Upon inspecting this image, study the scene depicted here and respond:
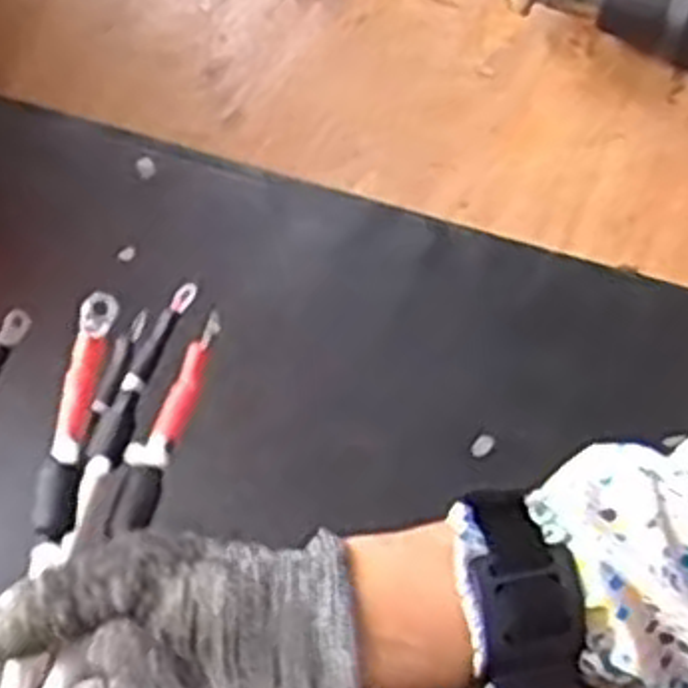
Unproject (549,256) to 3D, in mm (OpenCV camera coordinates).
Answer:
(133, -56, 752)

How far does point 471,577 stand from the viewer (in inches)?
15.62

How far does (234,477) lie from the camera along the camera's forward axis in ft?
2.307

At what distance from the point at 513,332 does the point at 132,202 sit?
0.266 meters

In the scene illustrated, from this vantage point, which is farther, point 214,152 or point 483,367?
point 214,152

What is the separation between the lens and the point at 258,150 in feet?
2.625

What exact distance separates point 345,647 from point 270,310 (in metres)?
0.375

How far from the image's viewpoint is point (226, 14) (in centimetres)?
85.7

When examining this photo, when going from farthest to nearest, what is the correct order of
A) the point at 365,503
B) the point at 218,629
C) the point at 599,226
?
the point at 599,226, the point at 365,503, the point at 218,629

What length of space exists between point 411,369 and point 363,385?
0.031m

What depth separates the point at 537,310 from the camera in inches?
28.77

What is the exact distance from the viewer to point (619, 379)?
71.2cm

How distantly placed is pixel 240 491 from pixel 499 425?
15.7 centimetres

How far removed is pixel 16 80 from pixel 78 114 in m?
0.058

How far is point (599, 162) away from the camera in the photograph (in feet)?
2.599

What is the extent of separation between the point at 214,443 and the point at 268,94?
255 mm

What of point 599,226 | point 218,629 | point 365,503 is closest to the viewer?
point 218,629

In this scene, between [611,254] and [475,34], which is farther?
[475,34]

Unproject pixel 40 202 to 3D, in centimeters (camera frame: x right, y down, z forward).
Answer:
(-19.9, -9.4, 78.7)

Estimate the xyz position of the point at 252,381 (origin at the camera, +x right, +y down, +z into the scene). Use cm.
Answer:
(-5.5, 2.2, 73.2)

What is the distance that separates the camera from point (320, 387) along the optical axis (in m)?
0.730

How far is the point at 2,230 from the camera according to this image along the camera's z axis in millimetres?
780

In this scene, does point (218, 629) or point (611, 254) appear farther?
point (611, 254)
